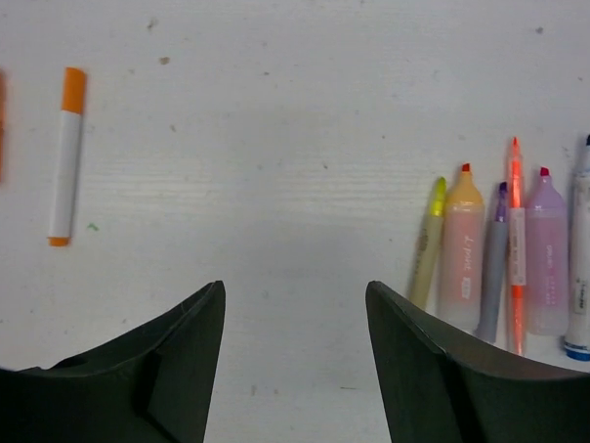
Measure how far the spot at pixel (65, 184) and the spot at pixel (52, 342) are from each other. Give it in centimeters. Reply in plain English.
It's about 11.2cm.

Give me the range from the camera to the spot at pixel (253, 377). Give it in centimeters. Reply in plain English.
Estimated at 25.8cm.

I need the actual distance from the spot at pixel (421, 54) to the spot at pixel (253, 377), not the on-screen one. Give it in centimeters. Reply in plain English.
It's about 24.2cm.

What depth does the camera see the spot at pixel (52, 342) at, in centimeters? Reply in plain English.
The spot at pixel (52, 342) sits about 26.9cm away.

